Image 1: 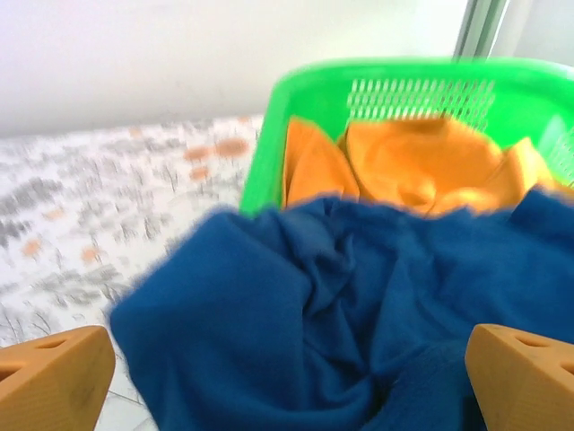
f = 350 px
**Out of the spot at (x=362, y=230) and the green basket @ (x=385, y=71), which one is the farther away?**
The green basket @ (x=385, y=71) is further.

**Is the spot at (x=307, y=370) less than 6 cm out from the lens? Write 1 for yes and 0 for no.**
0

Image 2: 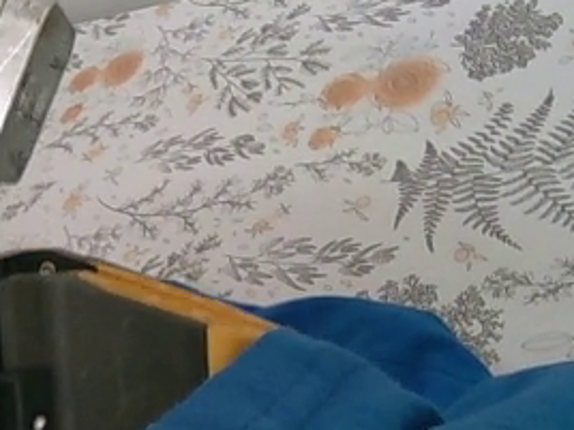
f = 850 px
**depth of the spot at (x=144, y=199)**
Looks like 59.1 cm.

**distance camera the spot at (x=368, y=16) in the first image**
About 42.2 cm from the camera.

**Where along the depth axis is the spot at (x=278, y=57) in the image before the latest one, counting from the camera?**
The spot at (x=278, y=57) in the image before the latest one sits about 44.8 cm away.

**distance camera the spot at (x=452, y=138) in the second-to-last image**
Its depth is about 29.3 cm.

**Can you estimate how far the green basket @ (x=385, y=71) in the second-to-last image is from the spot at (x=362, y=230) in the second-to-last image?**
20.2 cm

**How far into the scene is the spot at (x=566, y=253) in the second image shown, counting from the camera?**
Around 42.8 cm.

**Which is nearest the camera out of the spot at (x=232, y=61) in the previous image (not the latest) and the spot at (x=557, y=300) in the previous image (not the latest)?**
It looks like the spot at (x=557, y=300) in the previous image (not the latest) is nearer.

